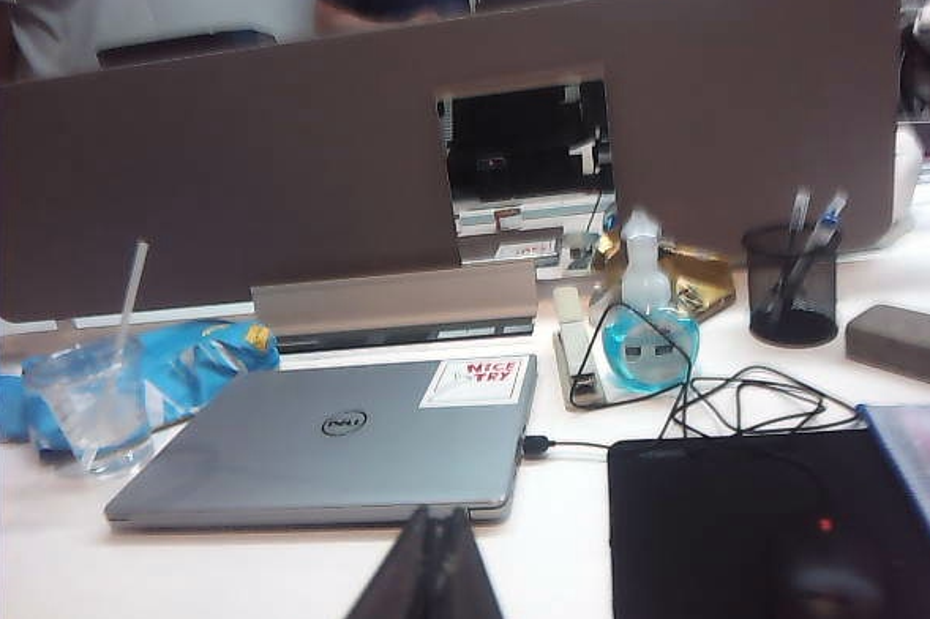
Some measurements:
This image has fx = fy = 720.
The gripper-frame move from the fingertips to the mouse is 7 in to the right, 11 in down and 7 in forward.
